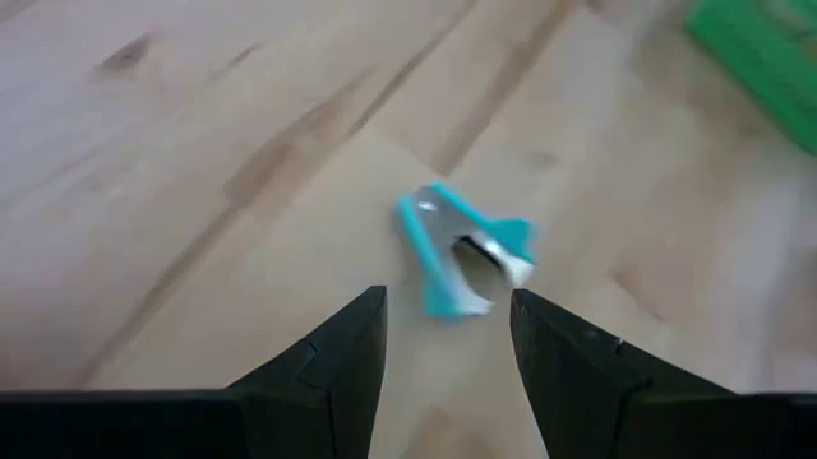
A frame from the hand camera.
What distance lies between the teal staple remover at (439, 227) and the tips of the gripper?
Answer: ~0.083 m
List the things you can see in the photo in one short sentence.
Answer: A teal and silver staple remover, part of a green object, a wooden surface and two black gripper fingers are in view.
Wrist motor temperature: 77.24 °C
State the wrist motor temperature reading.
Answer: 77.24 °C
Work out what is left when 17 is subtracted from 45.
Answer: 28
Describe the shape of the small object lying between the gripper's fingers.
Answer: It is roughly V-shaped, with two arms that join at one end and spread apart at the other.
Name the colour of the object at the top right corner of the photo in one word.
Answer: Green
